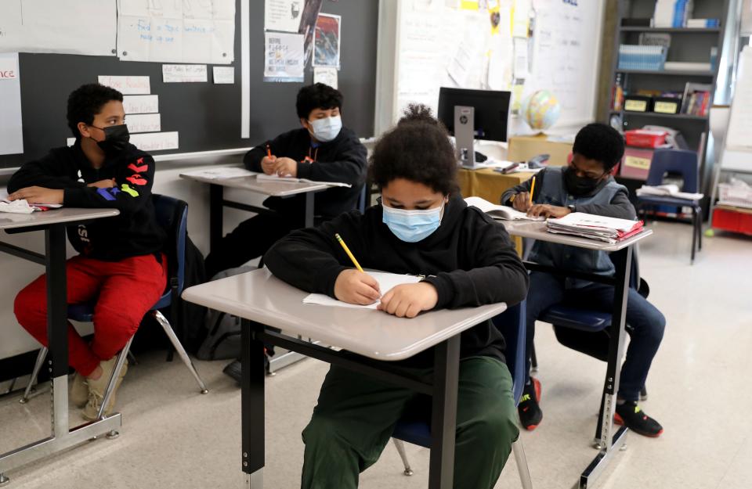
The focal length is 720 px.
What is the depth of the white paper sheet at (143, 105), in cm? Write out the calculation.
Edges: (123, 104), (158, 103)
Physical size ≈ 14.7 cm
Size in pixels = √((158 − 123)² + (104 − 103)²) = 35 px
Distance = focal length × physical size ÷ size in pixels = 720 × 14.7 ÷ 35 = 302.4 cm
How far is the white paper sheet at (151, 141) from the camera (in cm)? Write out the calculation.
Edges: (130, 142), (178, 138)
Physical size ≈ 20.8 cm
Size in pixels = √((178 − 130)² + (142 − 138)²) = 48 px
Distance = focal length × physical size ÷ size in pixels = 720 × 20.8 ÷ 48 = 312.0 cm
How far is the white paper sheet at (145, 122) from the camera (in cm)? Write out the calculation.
Edges: (125, 123), (160, 121)
Physical size ≈ 14.8 cm
Size in pixels = √((160 − 125)² + (123 − 121)²) = 35 px
Distance = focal length × physical size ÷ size in pixels = 720 × 14.8 ÷ 35 = 304.5 cm
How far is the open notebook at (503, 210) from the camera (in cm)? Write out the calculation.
Edges: (470, 196), (542, 220)
Physical size ≈ 25.5 cm
Size in pixels = √((542 − 470)² + (220 − 196)²) = 76 px
Distance = focal length × physical size ÷ size in pixels = 720 × 25.5 ÷ 76 = 241.6 cm
